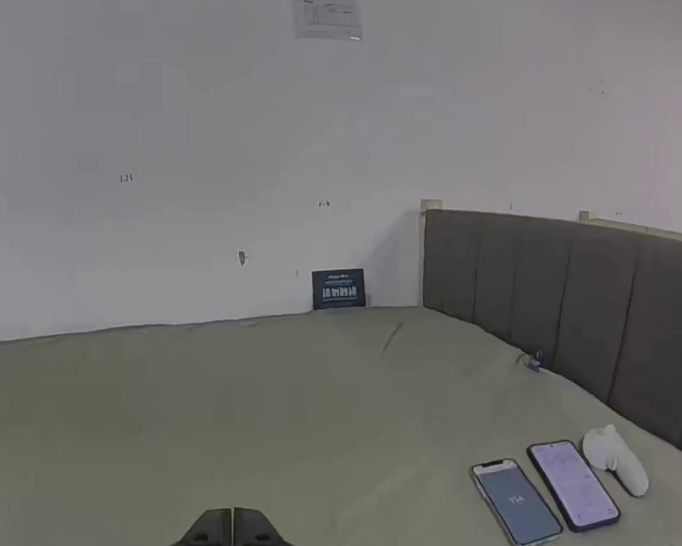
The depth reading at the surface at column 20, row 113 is 967 mm.
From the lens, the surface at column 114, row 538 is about 326 mm away.
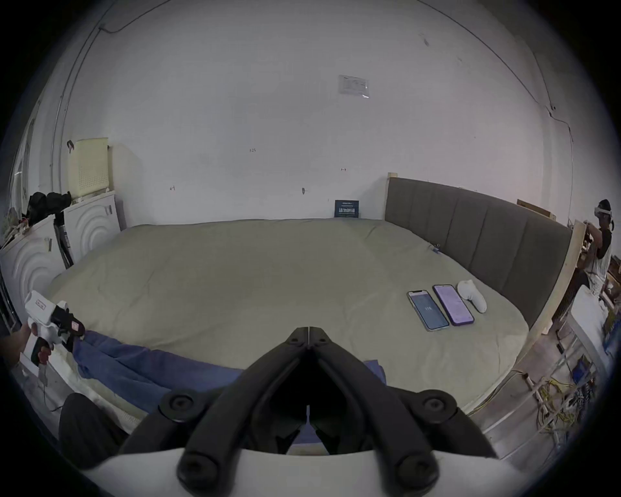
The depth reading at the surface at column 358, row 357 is 301 mm.
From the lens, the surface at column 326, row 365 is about 70 mm away.
